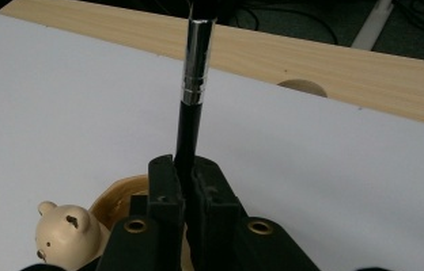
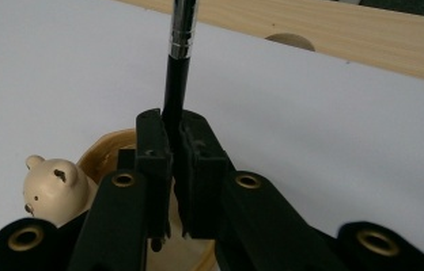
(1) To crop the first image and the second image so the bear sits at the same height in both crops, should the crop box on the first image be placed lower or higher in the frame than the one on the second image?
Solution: Lower.
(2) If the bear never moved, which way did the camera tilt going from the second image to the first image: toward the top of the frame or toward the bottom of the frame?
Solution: Toward the top of the frame.
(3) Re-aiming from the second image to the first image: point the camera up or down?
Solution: Up.
